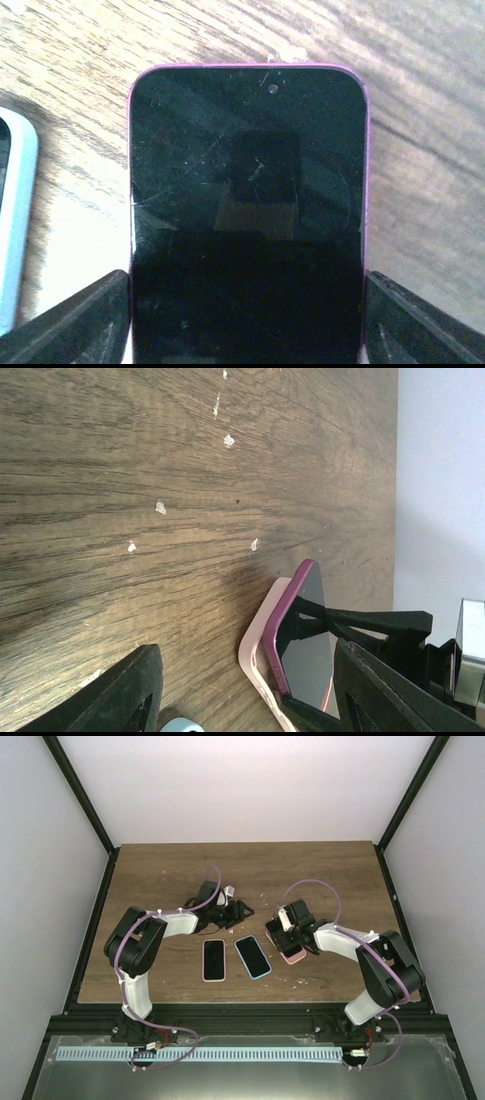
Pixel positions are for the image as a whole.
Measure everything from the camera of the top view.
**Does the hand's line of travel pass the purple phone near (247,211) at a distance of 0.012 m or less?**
no

